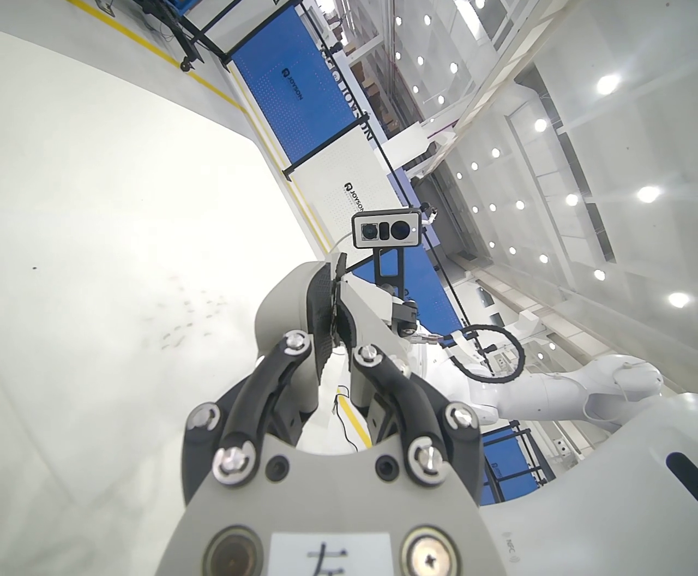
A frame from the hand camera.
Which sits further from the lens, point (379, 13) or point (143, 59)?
point (379, 13)
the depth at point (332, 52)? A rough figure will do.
2.8 m
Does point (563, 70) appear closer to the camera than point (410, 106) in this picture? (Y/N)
Y
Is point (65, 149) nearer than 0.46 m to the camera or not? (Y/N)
Y
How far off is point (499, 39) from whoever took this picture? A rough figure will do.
3.5 m
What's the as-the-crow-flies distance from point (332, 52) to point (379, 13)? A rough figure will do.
3.7 m
